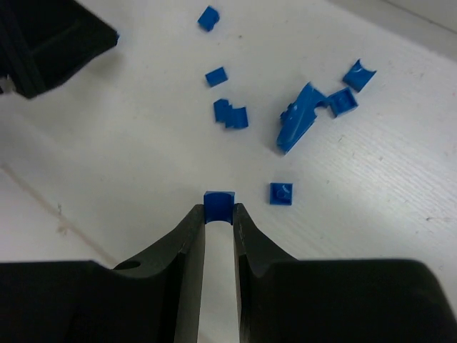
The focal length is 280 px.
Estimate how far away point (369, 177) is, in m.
0.20
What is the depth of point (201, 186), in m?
0.22
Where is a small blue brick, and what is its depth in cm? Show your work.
Location: (280, 191)
Opposite edges: (270, 194), (292, 194)
Size in pixels = 292 − 270 = 22 px
Actual size ≈ 1.6 cm
Distance = focal length × actual size / size in pixels = 280 × 1.6 / 22 = 20.4 cm
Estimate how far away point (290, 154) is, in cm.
21.2
